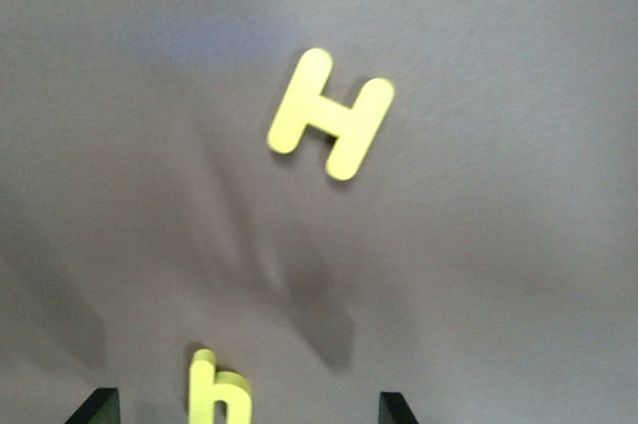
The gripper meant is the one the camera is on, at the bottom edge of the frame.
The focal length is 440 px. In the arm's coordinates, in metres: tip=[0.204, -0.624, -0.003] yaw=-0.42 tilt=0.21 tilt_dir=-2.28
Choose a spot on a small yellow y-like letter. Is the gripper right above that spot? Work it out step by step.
Small yellow y-like letter: pixel (216, 396)
Spot straight below the gripper: (250, 413)
Offset right in the picture ≈ -0.013 m
Offset up in the picture ≈ 0.009 m
Picture right, in the arm's axes = (cos(yaw), sin(yaw)) = (cos(-0.42), sin(-0.42)) = (0.913, -0.408)
Picture up, in the arm's axes = (-sin(yaw), cos(yaw)) = (0.408, 0.913)
Move = offset right × picture right + offset up × picture up = -0.013 × (0.913, -0.408) + 0.009 × (0.408, 0.913) = (-0.008, 0.014) m
Goal = tip + move = (0.204, -0.624) + (-0.008, 0.014) = (0.196, -0.610) m
Distance to move = √((-0.008)² + 0.014²) = 0.016 m
Lined up (within 0.02 m)? 0.016 < 0.02, so yes
